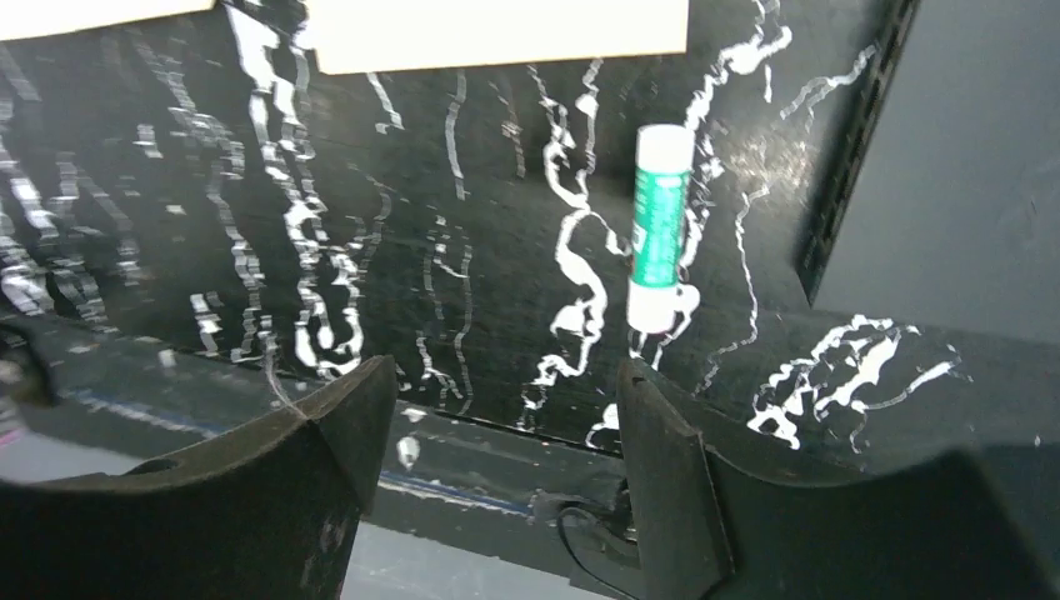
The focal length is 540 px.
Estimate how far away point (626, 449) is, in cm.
13.3
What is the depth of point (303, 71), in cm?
22.5
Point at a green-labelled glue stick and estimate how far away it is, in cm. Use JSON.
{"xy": [664, 140], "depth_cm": 19.4}
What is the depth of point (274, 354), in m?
0.317
